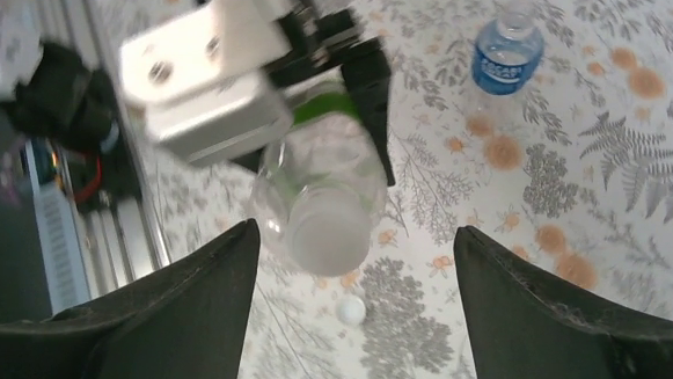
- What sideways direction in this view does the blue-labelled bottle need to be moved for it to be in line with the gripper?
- left
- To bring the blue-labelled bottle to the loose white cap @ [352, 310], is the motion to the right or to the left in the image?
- left
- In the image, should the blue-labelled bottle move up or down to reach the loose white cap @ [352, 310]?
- down
